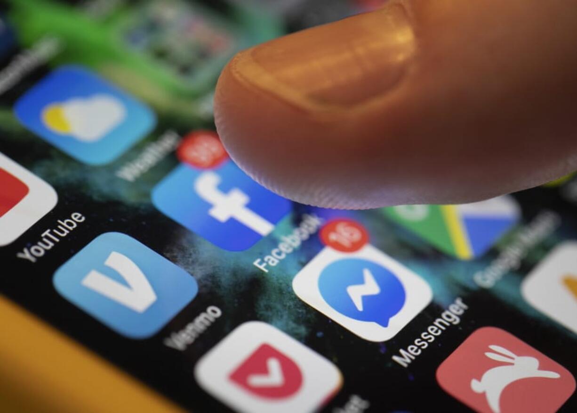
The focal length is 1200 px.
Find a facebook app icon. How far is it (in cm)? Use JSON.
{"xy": [220, 204], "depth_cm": 9.5}
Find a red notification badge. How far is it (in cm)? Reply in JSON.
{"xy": [202, 149], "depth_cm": 9.9}
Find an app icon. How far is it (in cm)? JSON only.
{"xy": [125, 285], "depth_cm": 8.8}
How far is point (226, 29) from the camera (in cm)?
11.0
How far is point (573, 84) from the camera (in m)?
0.08
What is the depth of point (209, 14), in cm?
11.0
